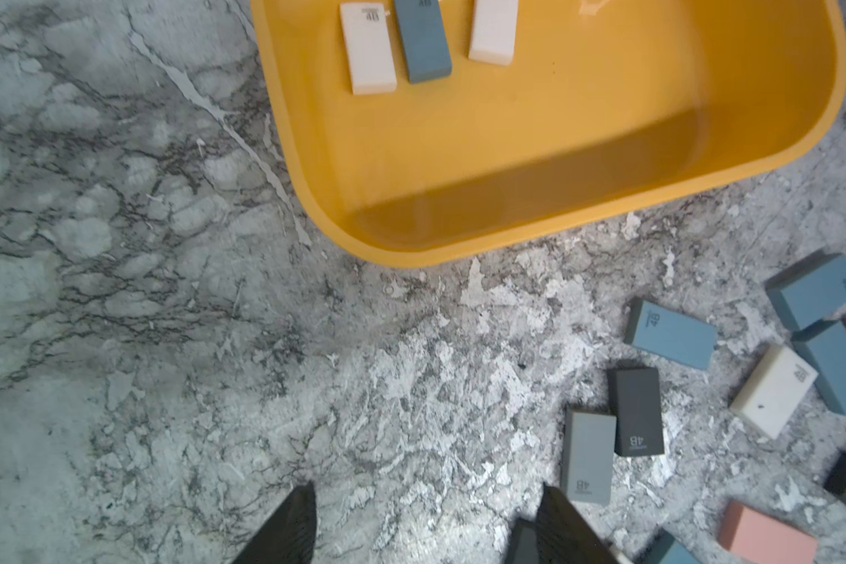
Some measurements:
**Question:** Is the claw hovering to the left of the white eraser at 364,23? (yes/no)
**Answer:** No.

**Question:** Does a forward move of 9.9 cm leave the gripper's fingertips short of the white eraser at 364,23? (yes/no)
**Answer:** Yes.

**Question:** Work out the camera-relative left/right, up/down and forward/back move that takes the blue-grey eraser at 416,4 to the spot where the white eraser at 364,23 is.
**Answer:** Left 2.8 cm, down 1.1 cm, back 0.2 cm.

